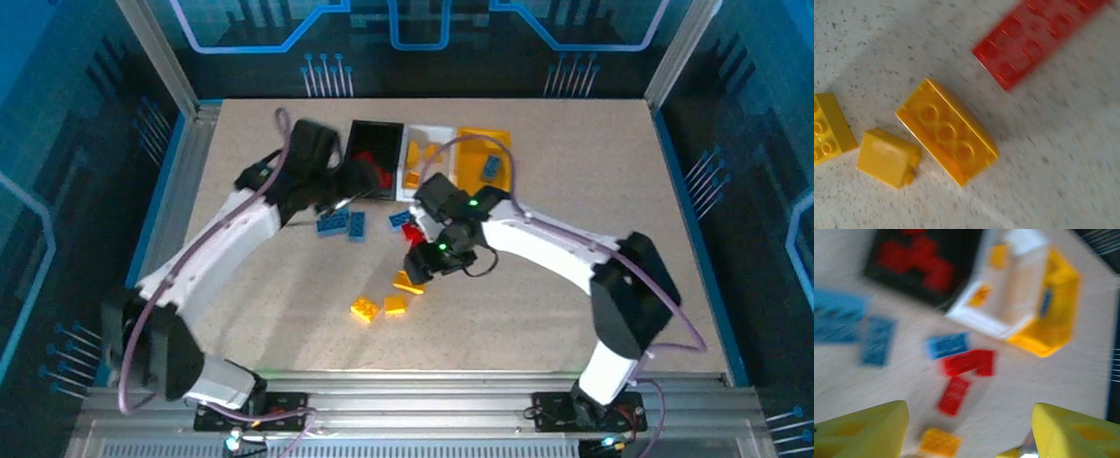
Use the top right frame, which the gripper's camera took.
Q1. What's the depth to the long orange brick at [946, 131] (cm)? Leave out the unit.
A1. 15.4

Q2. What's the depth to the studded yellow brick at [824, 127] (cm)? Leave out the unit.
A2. 18.2

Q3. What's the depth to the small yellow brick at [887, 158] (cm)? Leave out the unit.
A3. 17.7

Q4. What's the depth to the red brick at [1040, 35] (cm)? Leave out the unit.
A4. 12.5

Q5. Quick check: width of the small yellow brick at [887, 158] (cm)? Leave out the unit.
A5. 4.3

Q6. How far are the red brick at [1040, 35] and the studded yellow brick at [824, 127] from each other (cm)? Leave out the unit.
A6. 15.3

